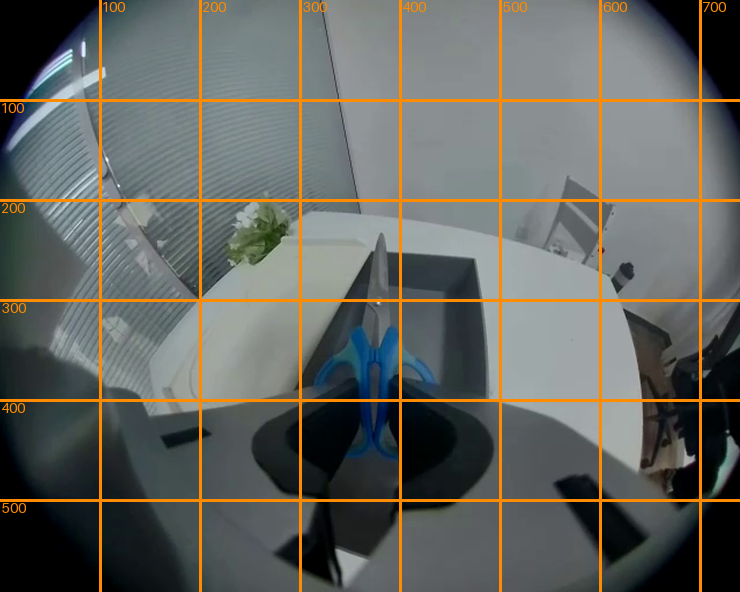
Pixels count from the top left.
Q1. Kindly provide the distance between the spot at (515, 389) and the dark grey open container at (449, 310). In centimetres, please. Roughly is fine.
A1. 12 cm

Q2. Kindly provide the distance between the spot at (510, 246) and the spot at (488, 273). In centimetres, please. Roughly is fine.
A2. 11 cm

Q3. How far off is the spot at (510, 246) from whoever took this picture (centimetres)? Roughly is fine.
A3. 28 cm

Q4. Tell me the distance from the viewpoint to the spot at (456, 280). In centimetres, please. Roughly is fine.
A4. 20 cm

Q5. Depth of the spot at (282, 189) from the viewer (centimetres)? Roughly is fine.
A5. 67 cm

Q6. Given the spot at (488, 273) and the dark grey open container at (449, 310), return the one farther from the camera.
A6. the spot at (488, 273)

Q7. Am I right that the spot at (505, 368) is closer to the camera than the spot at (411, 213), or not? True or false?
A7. true

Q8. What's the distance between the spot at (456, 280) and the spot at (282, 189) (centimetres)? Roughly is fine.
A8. 83 cm

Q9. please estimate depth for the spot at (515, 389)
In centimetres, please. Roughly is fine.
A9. 14 cm

